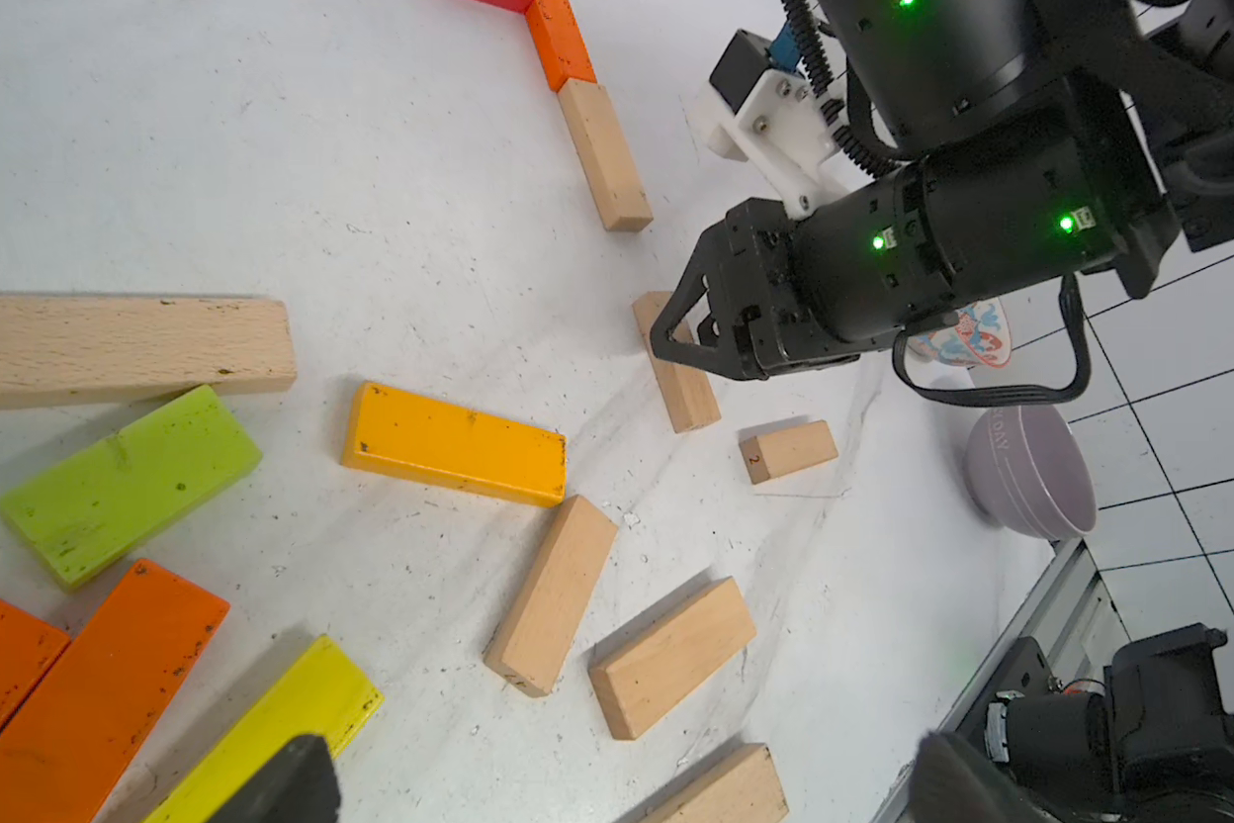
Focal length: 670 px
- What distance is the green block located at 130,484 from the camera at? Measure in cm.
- 19.6 cm.
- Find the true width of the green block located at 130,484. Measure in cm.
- 3.0 cm.
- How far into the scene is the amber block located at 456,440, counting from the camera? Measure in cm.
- 26.7 cm.
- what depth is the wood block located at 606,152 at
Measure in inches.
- 15.4 in.
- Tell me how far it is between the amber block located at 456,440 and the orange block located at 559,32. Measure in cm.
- 26.2 cm.
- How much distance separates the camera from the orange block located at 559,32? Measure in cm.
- 40.3 cm.
